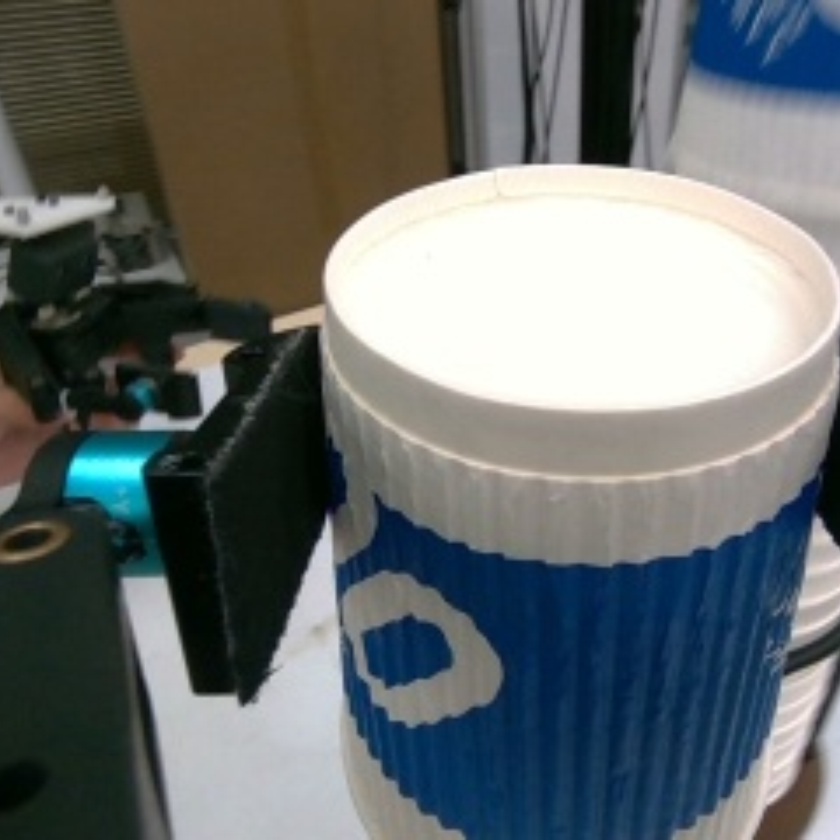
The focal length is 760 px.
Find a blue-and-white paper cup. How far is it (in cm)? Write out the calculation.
Pixel: (586, 313)
Edges: (337, 504), (810, 504)
Apparent size = 810 - 337 = 473 px
True size: about 5.5 cm
Depth = focal length * true size / apparent size = 760 * 5.5 / 473 = 8.8 cm
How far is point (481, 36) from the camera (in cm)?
189.3
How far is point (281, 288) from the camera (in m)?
2.063
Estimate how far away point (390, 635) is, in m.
0.091
